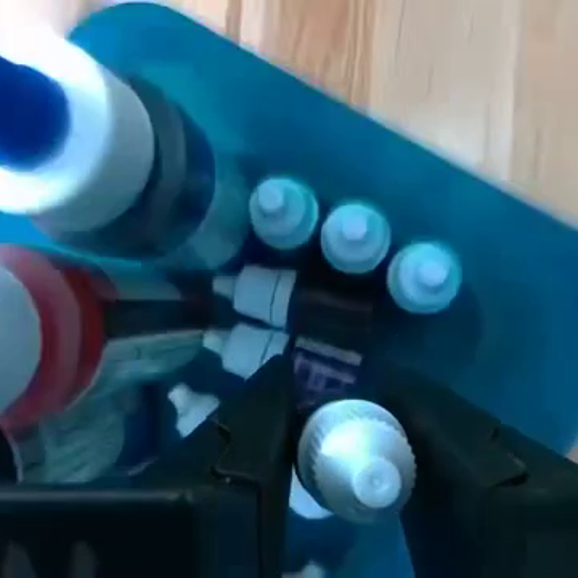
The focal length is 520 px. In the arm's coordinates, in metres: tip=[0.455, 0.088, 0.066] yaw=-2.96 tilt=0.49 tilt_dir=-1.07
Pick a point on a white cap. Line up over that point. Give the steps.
White cap: at (347, 432)
Spot straight below the gripper: (347, 384)
Offset right in the picture ≈ 0.002 m
Offset up in the picture ≈ -0.004 m
Picture right, in the arm's axes = (cos(yaw), sin(yaw)) = (cos(-2.96), sin(-2.96)) = (-0.984, -0.181)
Picture up, in the arm's axes = (-sin(yaw), cos(yaw)) = (0.181, -0.984)
Move = offset right * picture right + offset up * picture up = 0.002 * (-0.984, -0.181) + (-0.004) * (0.181, -0.984) = (-0.003, 0.004) m
Target = tip + move = (0.455, 0.088) + (-0.003, 0.004) = (0.452, 0.092) m
Length of the move = sqrt((-0.003)^2 + 0.004^2) = 0.005 m
Lined up before moving (within 0.02 m)? 0.005 < 0.02, so yes
